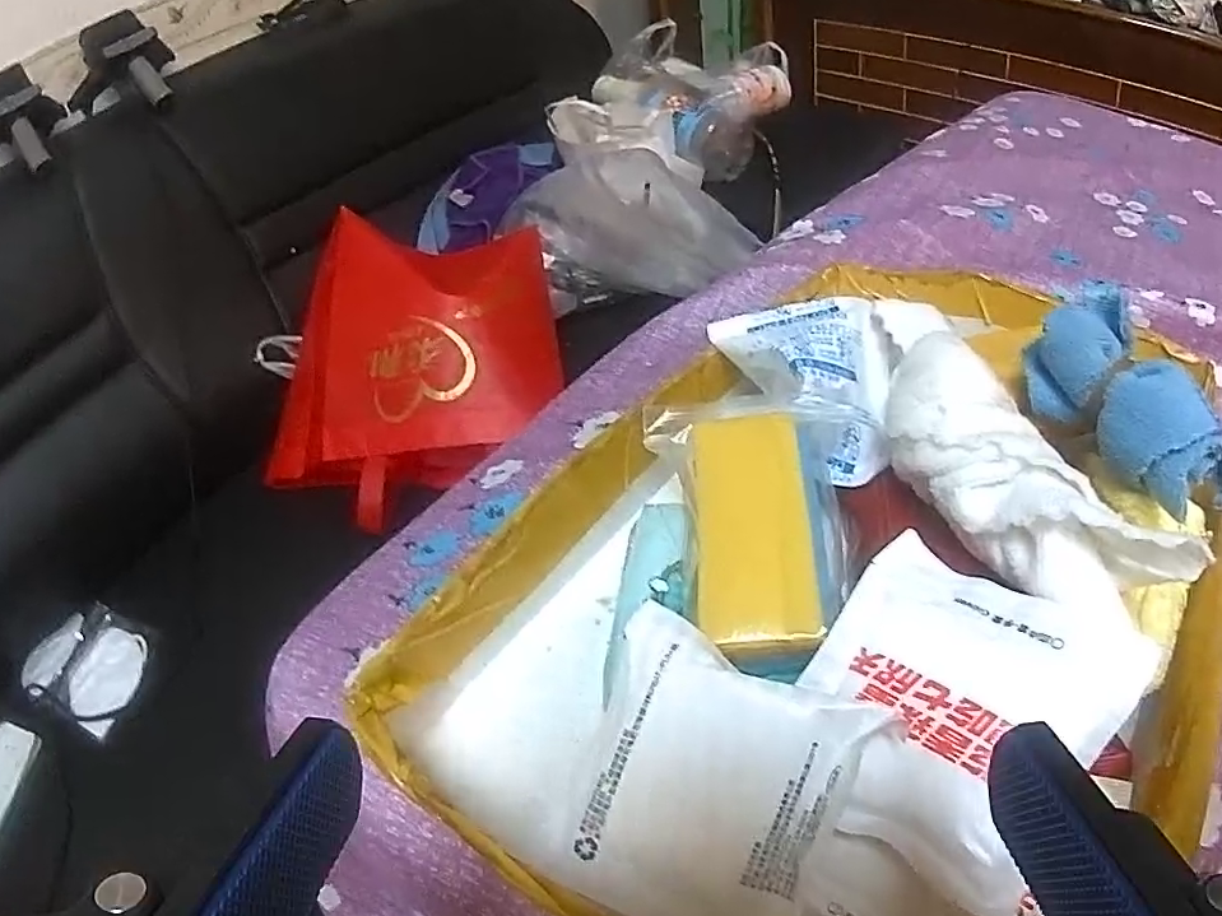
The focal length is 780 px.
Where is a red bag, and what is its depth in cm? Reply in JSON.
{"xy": [428, 359], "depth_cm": 72.8}
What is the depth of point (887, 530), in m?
0.237
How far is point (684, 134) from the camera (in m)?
1.115
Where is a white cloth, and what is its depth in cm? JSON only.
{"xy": [974, 456], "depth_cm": 20.6}
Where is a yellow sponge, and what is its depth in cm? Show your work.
Pixel: (761, 548)
Opposite edges: (695, 546), (825, 543)
Size in the image = √((825 - 695)² + (546 - 543)²) = 130 px
True size ≈ 3.6 cm
Distance from the camera = focal length · true size / size in the image = 780 · 3.6 / 130 = 21.6 cm
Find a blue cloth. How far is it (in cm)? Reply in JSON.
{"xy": [1157, 428], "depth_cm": 19.7}
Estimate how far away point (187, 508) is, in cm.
82.8
